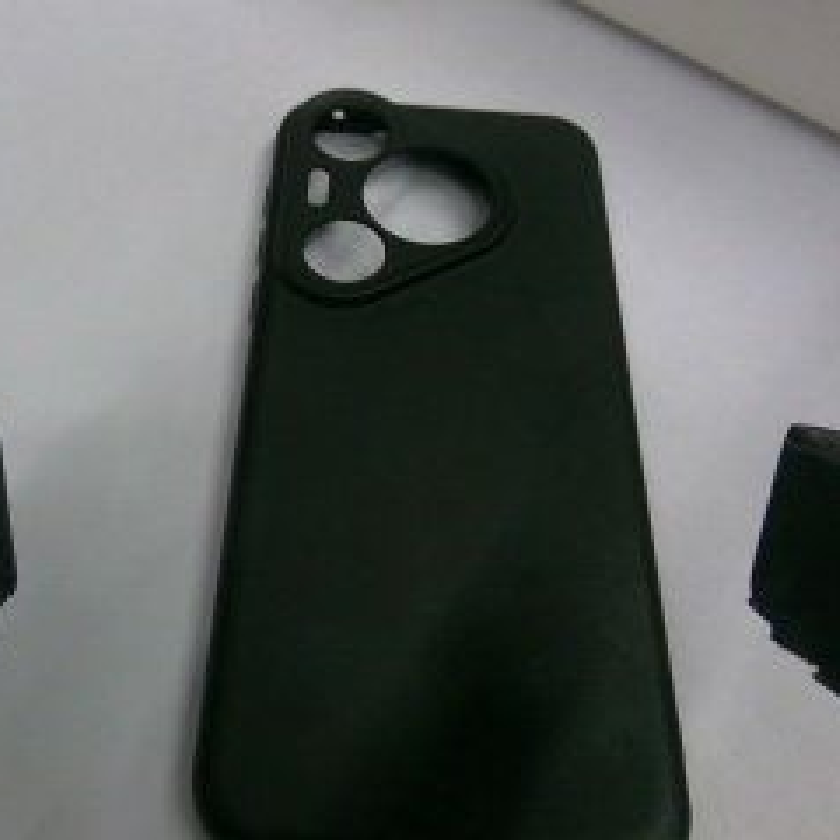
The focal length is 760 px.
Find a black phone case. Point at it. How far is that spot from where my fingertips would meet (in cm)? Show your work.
Where the fingertips would meet: pixel (376, 471), depth ~ 11.4 cm
Black phone case: pixel (439, 691), depth ~ 12.3 cm
Ahead = object depth - fingertip depth = 12.3 - 11.4 = 0.9 cm
Right of the fingertips ~ 1.1 cm
Down from the fingertips ~ 3.6 cm
Total distance = sqrt(ahead**2 + right**2 + down**2) = sqrt(0.9**2 + 1.1**2 + 3.6**2) = 3.9 cm
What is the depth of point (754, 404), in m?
0.160
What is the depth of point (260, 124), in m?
0.194
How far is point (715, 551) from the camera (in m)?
0.145
